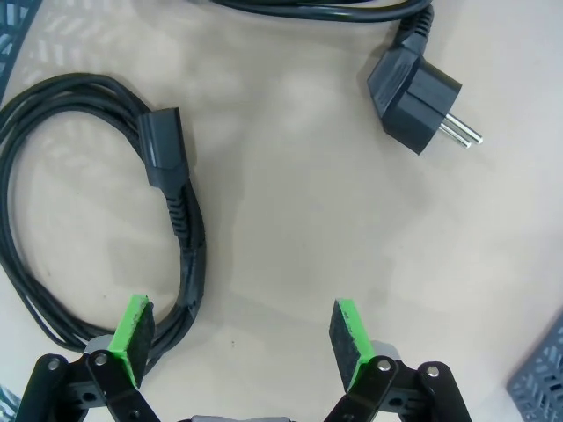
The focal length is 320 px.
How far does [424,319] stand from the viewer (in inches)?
6.98

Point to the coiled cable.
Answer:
(189, 251)

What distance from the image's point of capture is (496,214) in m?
0.156

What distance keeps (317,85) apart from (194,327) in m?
0.147

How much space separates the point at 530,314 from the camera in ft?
0.598

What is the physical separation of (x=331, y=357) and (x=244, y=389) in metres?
0.064

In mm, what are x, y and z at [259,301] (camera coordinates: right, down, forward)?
(-12, 46, 170)

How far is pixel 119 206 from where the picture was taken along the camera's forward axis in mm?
151

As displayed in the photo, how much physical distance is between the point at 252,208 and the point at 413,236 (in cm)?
8.5

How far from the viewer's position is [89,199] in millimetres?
149

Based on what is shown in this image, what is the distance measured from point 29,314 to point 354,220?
23.6 cm

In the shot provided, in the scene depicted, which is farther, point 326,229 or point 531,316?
point 531,316

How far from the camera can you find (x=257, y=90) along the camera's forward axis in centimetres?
13.5

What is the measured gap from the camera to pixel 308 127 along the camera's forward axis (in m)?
0.141

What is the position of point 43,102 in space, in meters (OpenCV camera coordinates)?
(-0.121, -0.059, 0.122)

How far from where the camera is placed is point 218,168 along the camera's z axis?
146 millimetres

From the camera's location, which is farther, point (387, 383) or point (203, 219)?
point (203, 219)

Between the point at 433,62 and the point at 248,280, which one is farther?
the point at 248,280
